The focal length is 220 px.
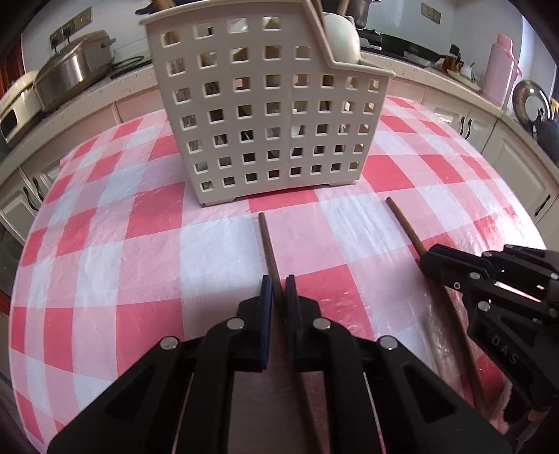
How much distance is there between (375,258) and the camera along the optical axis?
0.143 m

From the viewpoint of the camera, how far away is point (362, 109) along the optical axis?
0.408 ft

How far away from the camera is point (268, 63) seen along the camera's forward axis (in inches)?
3.61

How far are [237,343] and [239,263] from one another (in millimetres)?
72

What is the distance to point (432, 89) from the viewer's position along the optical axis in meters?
0.386

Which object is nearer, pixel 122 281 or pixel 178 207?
pixel 122 281

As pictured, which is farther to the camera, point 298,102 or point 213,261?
point 213,261

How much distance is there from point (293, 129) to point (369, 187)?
9.7cm

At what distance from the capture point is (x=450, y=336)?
103 millimetres

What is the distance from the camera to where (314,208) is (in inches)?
6.68

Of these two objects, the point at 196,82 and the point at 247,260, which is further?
the point at 247,260

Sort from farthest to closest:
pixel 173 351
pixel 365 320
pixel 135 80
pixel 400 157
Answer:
pixel 135 80, pixel 400 157, pixel 365 320, pixel 173 351

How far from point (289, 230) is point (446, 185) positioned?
0.667 ft

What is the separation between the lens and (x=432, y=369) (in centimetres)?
9.1

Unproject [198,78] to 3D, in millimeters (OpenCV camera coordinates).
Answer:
(-43, -79, 90)

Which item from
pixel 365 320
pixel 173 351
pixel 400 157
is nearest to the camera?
pixel 173 351

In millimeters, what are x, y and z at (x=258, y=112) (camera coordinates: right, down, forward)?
(-13, -68, 116)

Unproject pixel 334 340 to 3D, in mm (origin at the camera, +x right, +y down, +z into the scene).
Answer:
(20, 41, 69)

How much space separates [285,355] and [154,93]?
432 millimetres

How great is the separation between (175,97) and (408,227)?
0.190 metres

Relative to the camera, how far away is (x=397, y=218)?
0.165 metres

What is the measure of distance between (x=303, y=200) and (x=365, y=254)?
0.215ft

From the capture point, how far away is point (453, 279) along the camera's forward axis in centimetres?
10.4
